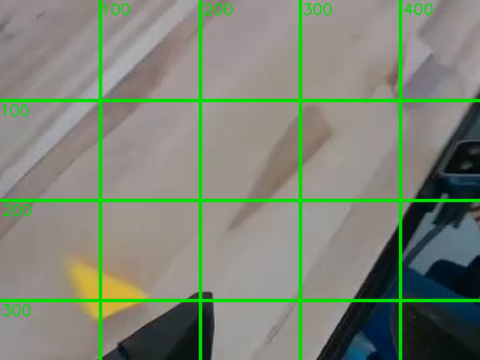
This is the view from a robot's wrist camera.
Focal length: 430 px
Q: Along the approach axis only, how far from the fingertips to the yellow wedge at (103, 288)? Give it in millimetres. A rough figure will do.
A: 84 mm
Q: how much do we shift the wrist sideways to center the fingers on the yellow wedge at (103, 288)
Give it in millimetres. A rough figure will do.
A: 89 mm left
